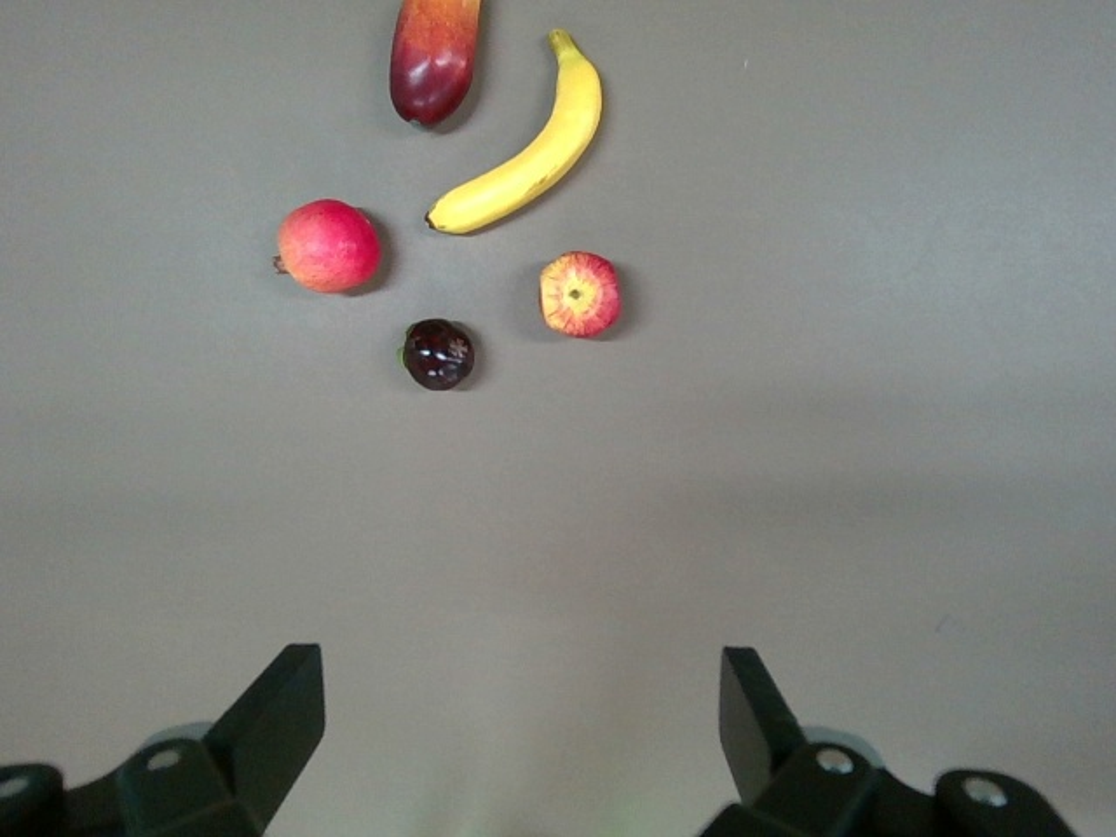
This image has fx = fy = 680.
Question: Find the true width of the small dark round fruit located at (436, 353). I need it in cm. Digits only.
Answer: 6.1

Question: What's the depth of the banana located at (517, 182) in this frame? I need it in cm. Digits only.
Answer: 54.5

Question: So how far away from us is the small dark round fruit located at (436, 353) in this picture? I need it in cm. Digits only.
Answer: 55.8

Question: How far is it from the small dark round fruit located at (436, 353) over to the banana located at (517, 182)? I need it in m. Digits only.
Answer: 0.153

